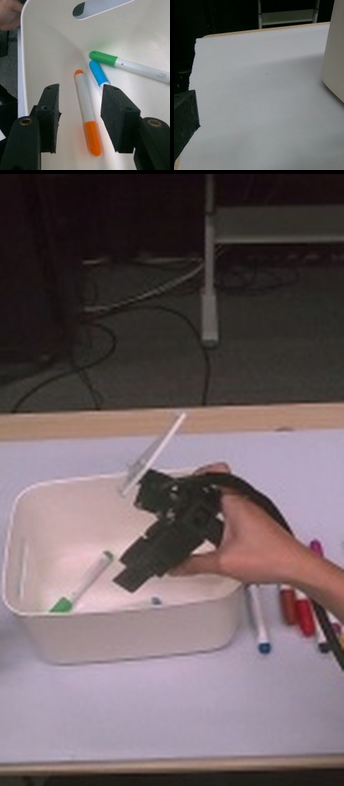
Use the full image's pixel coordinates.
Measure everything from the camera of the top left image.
<question>how long the orange marker at pixel (88, 115) is? Reply in plain English.</question>
<answer>At its longest, the orange marker at pixel (88, 115) measures roughly 0.131 metres.</answer>
<question>Not the length, the width: how wide is the orange marker at pixel (88, 115)? Reply in plain English.</question>
<answer>The orange marker at pixel (88, 115) measures 0.017 metres across.</answer>
<question>What distance separates the green marker at pixel (133, 67) from the camera? Reply in plain English.</question>
<answer>Along the camera's viewing axis, the green marker at pixel (133, 67) is 0.234 metres out.</answer>
<question>What distance is there between the green marker at pixel (133, 67) and the orange marker at pixel (88, 115)? Reply in plain English.</question>
<answer>The orange marker at pixel (88, 115) lies at a distance from the green marker at pixel (133, 67) of about 0.101 metres.</answer>
